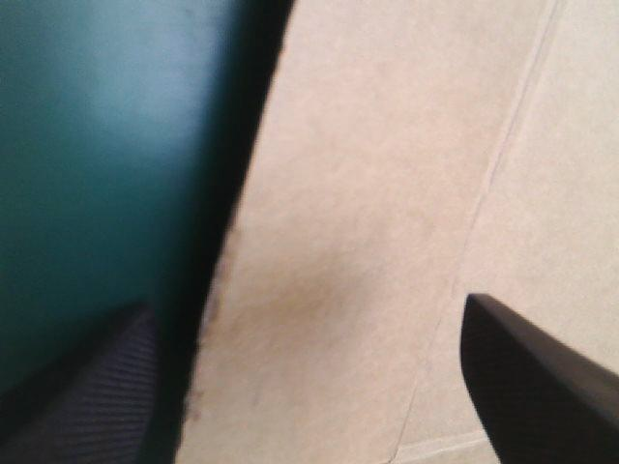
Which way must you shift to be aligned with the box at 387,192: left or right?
right
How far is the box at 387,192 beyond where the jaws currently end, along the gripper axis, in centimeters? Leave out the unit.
3.0
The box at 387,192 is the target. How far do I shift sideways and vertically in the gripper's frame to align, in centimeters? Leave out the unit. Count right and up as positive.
(2.2, 2.7)
